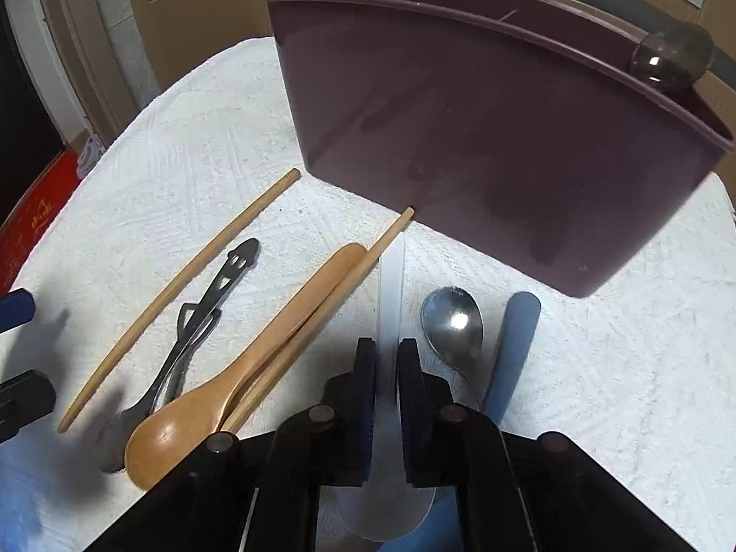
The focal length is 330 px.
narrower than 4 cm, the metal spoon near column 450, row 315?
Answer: yep
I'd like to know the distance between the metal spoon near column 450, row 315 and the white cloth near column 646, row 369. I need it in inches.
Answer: 4.2 in
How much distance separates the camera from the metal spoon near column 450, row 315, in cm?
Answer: 13.2 cm
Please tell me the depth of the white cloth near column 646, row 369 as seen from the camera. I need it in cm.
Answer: 12.1 cm
